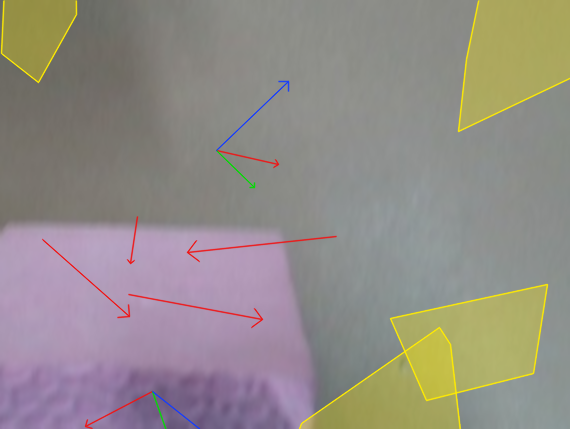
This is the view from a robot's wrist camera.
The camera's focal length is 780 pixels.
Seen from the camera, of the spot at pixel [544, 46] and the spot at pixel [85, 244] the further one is the spot at pixel [544, 46].
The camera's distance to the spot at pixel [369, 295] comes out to 30.9 cm.
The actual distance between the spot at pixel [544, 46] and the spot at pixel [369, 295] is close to 11.0 cm.
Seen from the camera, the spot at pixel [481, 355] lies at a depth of 32.2 cm.
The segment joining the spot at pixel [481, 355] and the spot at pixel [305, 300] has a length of 7.4 cm.
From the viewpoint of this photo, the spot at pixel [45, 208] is 28.4 cm away.
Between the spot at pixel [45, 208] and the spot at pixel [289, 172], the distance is 9.2 cm.
